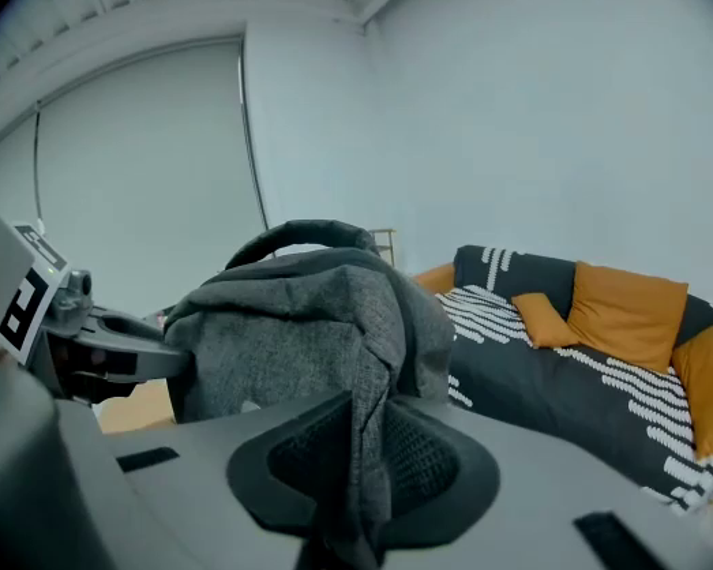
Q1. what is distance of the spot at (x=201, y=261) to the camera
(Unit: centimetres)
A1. 150 cm

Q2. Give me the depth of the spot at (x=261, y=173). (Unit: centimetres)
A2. 142 cm

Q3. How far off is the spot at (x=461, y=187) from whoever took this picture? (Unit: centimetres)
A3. 140 cm

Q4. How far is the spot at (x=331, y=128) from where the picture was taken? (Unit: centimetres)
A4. 157 cm

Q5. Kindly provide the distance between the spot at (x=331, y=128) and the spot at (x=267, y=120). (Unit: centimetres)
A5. 55 cm

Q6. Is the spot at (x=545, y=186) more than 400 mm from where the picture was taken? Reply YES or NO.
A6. YES

